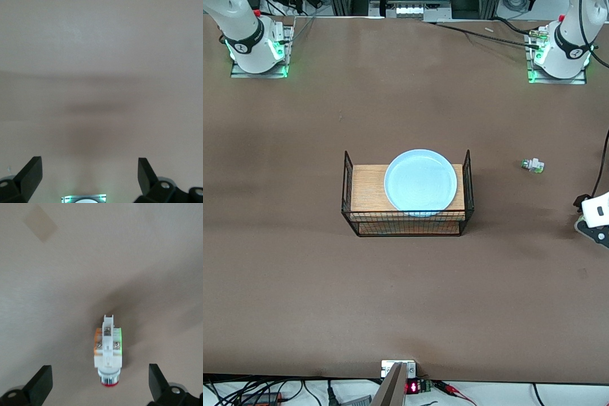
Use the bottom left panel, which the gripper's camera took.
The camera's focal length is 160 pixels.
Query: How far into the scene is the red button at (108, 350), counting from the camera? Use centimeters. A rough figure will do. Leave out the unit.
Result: 17
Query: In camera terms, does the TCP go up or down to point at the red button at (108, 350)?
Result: up
